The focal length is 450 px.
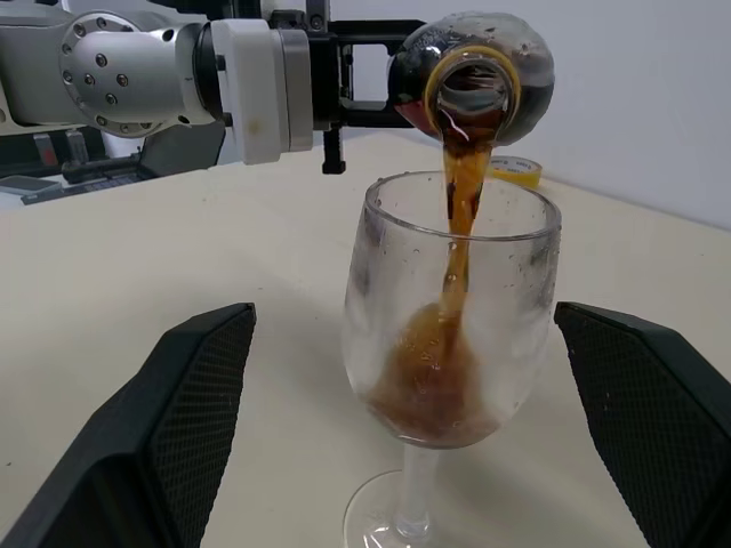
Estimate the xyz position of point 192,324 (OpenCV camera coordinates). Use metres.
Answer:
(-0.030, 0.009, 0.081)

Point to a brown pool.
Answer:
(434, 394)

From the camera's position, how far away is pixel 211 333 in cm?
7.8

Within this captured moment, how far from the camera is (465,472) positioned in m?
0.263

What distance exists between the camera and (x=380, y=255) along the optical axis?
0.142m

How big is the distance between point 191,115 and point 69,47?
6.2 cm

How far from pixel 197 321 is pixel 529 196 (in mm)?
117

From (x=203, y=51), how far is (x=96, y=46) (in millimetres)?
51

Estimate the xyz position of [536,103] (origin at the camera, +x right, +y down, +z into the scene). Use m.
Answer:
(0.056, -0.054, 0.144)

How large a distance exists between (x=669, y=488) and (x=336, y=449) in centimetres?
23.3

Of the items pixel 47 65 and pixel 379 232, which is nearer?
pixel 379 232

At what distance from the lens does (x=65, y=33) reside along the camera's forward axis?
208 mm

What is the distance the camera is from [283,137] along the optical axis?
20.1cm

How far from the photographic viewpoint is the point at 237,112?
0.631ft

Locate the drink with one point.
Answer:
[458, 232]

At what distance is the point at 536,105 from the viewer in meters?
0.145

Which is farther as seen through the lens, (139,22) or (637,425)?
(139,22)

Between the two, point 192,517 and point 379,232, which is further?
point 379,232

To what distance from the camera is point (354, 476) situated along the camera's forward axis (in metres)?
0.263
